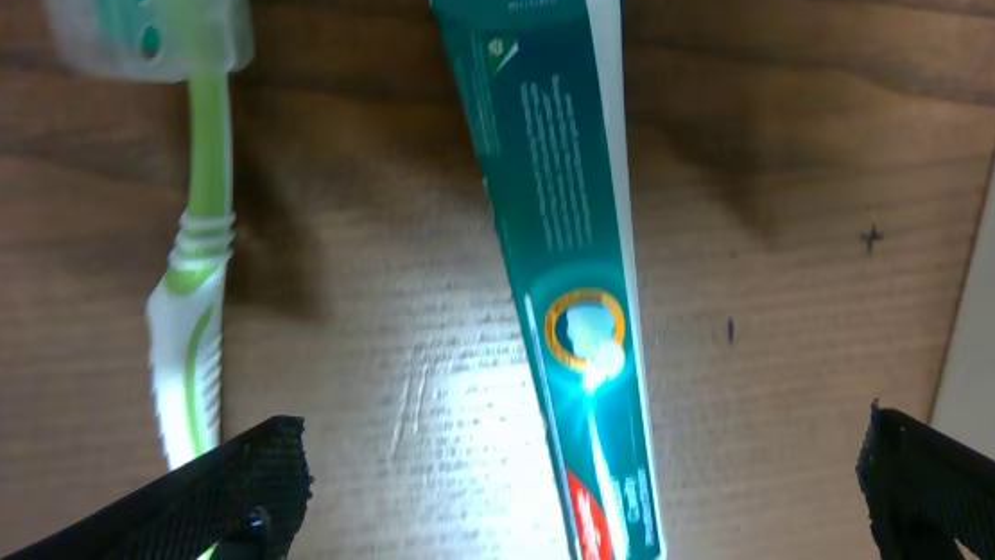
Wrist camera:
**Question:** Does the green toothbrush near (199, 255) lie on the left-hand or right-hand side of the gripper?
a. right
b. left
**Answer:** b

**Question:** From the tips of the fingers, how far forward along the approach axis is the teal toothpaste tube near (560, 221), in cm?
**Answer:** 1.9 cm

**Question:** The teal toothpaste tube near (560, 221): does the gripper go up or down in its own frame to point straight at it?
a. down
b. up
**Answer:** b

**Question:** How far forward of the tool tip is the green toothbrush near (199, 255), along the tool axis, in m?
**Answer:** 0.016 m

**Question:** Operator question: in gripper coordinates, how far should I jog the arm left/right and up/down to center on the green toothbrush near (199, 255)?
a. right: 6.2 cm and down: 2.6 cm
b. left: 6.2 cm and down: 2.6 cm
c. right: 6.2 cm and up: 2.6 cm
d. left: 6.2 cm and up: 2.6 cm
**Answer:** d

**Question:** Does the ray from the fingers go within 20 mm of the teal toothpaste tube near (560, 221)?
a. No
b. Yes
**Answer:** a

